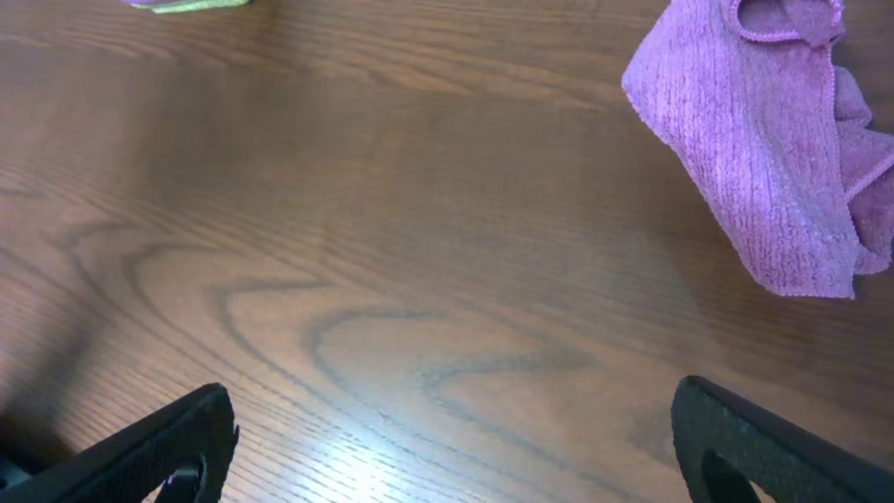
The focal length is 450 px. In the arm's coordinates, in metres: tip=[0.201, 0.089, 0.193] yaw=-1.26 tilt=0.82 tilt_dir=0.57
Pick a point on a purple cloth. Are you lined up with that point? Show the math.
Purple cloth: at (741, 92)
Spot straight below the gripper: (530, 418)
Offset right in the image ≈ 0.131 m
Offset up in the image ≈ 0.169 m
Image right, in the arm's axes = (cos(yaw), sin(yaw)) = (cos(-1.26), sin(-1.26)) = (0.306, -0.952)
Image up, in the arm's axes = (-sin(yaw), cos(yaw)) = (0.952, 0.306)
Move = offset right · image right + offset up · image up = 0.131 · (0.306, -0.952) + 0.169 · (0.952, 0.306) = (0.201, -0.073) m
Target = tip + move = (0.201, 0.089) + (0.201, -0.073) = (0.402, 0.016) m
Length of the move = √(0.201² + (-0.073)²) = 0.214 m
Lined up (within 0.02 m)? 0.214 ≥ 0.02, so no
